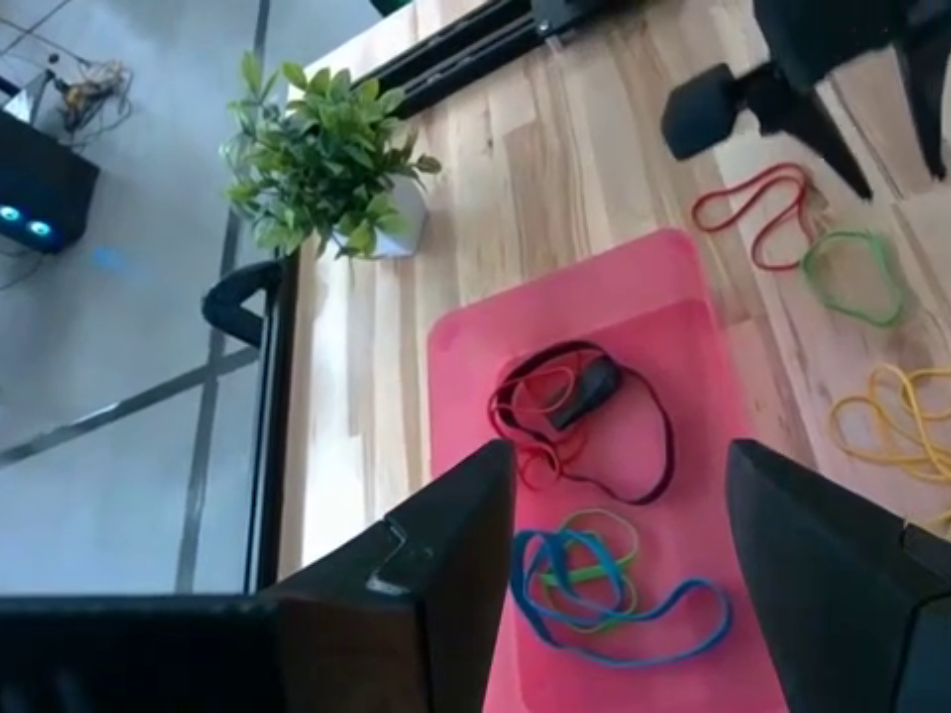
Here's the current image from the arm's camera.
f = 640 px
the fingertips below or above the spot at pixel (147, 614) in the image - Above
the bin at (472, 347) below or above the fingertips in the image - Above
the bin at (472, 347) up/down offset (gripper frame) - 9.0cm down
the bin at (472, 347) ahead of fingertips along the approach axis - 33.4cm
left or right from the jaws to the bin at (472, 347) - Left
